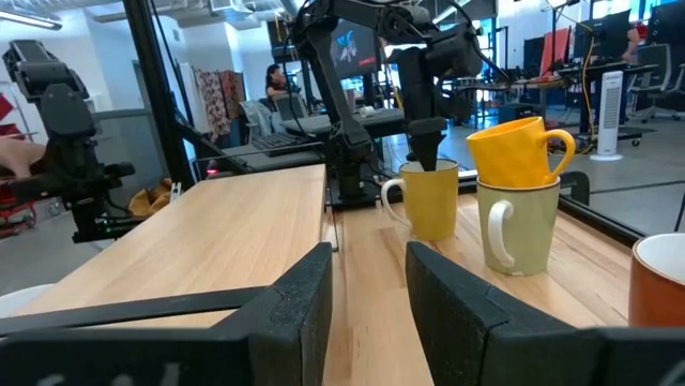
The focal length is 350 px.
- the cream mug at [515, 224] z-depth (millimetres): 416
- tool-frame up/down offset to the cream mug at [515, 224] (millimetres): 124 down
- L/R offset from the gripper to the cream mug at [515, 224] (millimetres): 200 to the right
